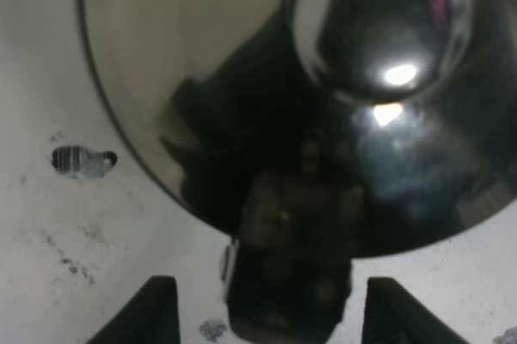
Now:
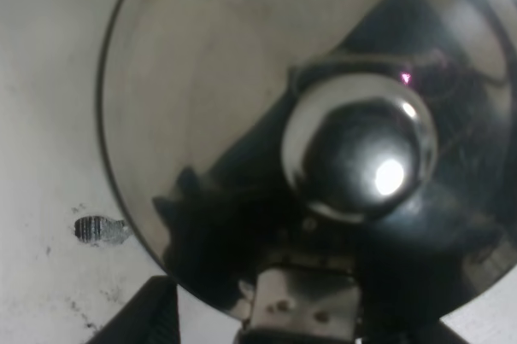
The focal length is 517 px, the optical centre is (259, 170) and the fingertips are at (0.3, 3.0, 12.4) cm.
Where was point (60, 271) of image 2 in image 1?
[36, 204]
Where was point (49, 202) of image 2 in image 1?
[25, 129]
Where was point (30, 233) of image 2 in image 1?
[8, 162]
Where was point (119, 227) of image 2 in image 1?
[99, 160]
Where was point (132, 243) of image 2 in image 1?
[114, 177]
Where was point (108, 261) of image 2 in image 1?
[86, 195]
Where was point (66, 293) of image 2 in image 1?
[41, 226]
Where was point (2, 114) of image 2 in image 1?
out of view
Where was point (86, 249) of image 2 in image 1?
[64, 181]
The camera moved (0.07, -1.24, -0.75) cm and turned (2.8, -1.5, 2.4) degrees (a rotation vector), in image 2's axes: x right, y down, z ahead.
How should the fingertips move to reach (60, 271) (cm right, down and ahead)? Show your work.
Match in image 1: (36, 204)
Lens distortion: small
Corrected for the turn = (36, 204) rotated by (-2.8, 1.5, -2.4) degrees = (53, 238)
Disparity in y = 238 − 271 = -33 px
Pixels from centre = 238 − 170 = 68 px
Depth = (focal length × move down − pixels from centre × move ahead) / disparity = (517 × (-1.24) − 68 × (-0.75)) / (-33) = (-641.08 − (-51)) / (-33) = -590.08 / (-33) = 17.9 cm
Right of the camera = (x − centre x) × depth / focal length = (60 − 259) × 17.9 / 517 = -6.9 cm
Down from the camera = (y − centre y) × depth / focal length = (271 − 170) × 17.9 / 517 = 3.5 cm
From the fingertips = (right, down, depth) − fingertips = (-6.9, 3.5, 17.9) − (0.3, 3.0, 12.4) = (-7.2, 0.5, 5.5) cm
Between the fingers? no
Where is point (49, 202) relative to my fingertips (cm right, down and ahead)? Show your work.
Match in image 1: (25, 129)
Lens distortion: small
Corrected for the turn = (25, 129) rotated by (-2.8, 1.5, -2.4) degrees = (41, 164)
Disparity in y = 164 − 202 = -38 px
Pixels from centre = 164 − 170 = -6 px
Depth = (focal length × move down − pixels from centre × move ahead) / disparity = (517 × (-1.24) − (-6) × (-0.75)) / (-38) = (-641.08 − 4.5) / (-38) = -645.58 / (-38) = 17.0 cm
Right of the camera = (x − centre x) × depth / focal length = (49 − 259) × 17.0 / 517 = -6.9 cm
Down from the camera = (y − centre y) × depth / focal length = (202 − 170) × 17.0 / 517 = 1.1 cm
From the fingertips = (right, down, depth) − fingertips = (-6.9, 1.1, 17.0) − (0.3, 3.0, 12.4) = (-7.2, -1.9, 4.6) cm
Between the fingers? no
